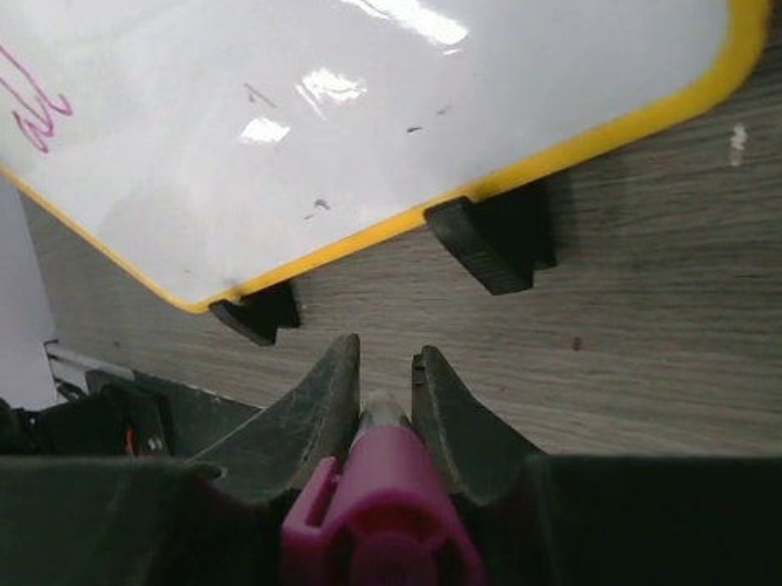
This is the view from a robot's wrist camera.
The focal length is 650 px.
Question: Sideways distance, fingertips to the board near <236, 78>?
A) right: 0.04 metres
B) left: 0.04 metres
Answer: B)

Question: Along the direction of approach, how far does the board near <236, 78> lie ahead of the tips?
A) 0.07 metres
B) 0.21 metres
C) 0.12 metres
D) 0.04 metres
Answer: A)

